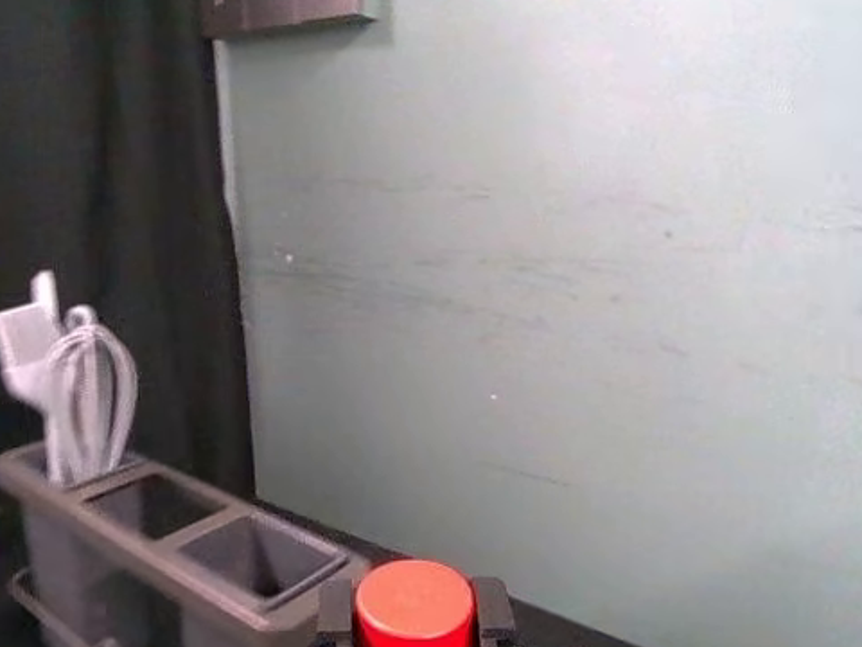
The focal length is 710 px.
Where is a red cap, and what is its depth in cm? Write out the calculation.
Location: (415, 620)
Opposite edges: (356, 638), (474, 638)
Size in the image = 474 - 356 = 118 px
Physical size ~ 2.4 cm
Distance = focal length * physical size / size in the image = 710 * 2.4 / 118 = 14.4 cm
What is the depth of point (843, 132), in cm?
59.8
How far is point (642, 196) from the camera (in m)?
0.707
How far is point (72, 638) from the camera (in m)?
0.391
